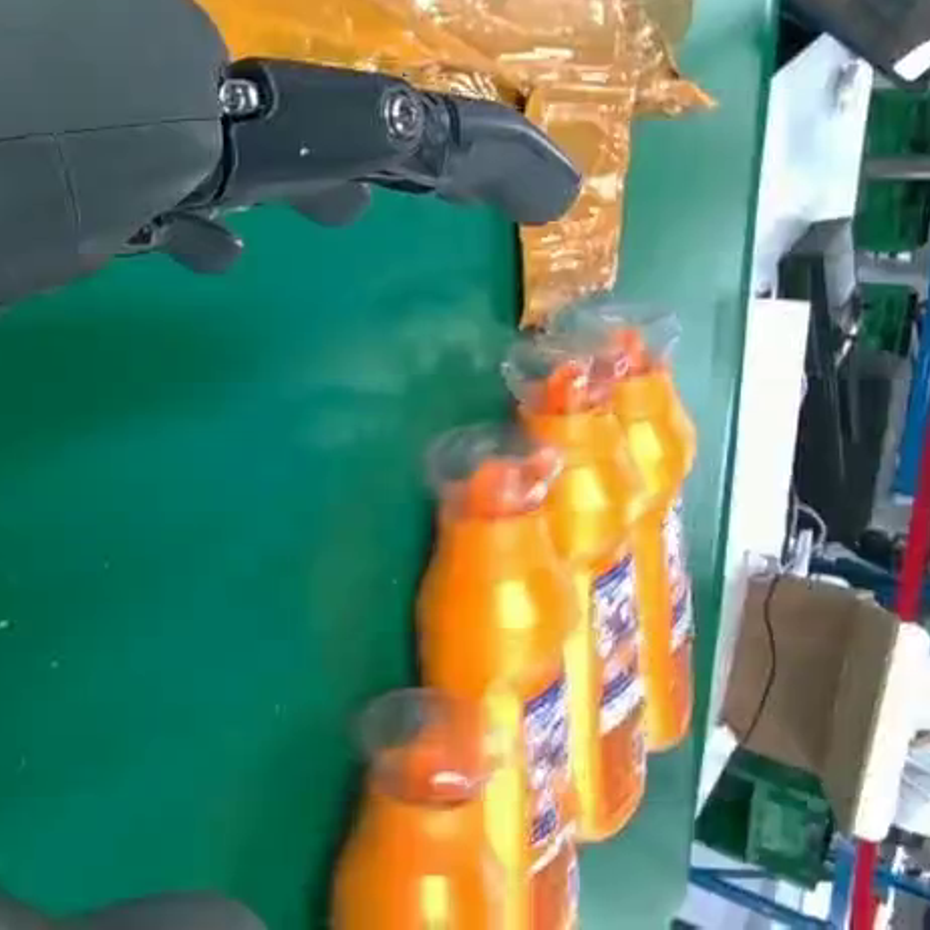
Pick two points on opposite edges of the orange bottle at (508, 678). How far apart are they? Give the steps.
Actual size ≈ 6.9 cm
Opposite edges: (423, 678), (564, 678)
Size in the image = 564 − 423 = 141 px
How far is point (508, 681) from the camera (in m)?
0.387
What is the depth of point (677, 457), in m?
0.504
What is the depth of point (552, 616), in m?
0.390
